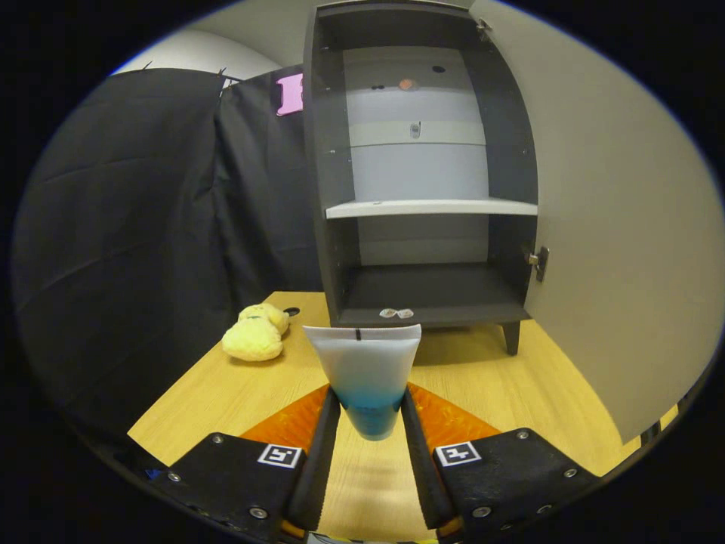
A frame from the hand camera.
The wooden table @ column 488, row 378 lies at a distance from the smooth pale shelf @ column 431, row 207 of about 33.7 centimeters.
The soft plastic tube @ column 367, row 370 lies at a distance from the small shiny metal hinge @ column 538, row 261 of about 34.0 centimeters.
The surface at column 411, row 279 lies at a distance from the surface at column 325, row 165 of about 32.6 centimeters.
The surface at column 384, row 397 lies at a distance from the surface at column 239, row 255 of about 95.2 centimeters.
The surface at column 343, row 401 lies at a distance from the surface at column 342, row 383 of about 2.2 centimeters.
